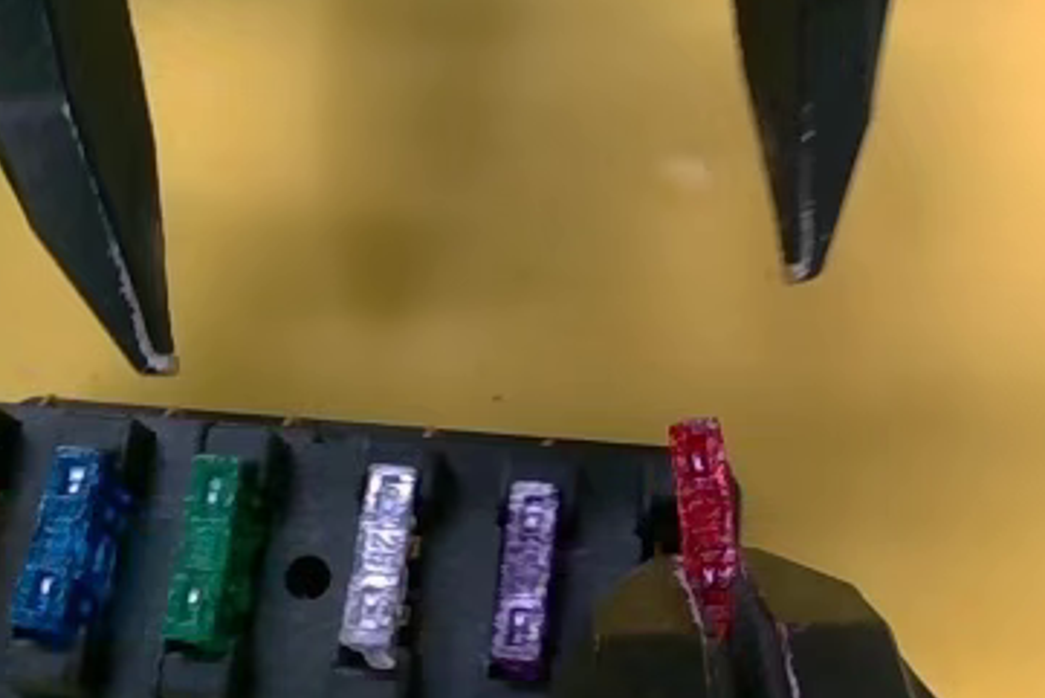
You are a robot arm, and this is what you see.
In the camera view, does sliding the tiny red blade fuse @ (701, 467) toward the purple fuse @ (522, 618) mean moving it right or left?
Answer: left
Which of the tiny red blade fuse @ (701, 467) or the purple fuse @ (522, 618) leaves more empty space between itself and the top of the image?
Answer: the purple fuse
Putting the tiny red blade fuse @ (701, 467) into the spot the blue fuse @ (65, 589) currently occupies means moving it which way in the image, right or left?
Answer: left
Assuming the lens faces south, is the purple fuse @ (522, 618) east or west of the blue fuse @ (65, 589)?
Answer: west
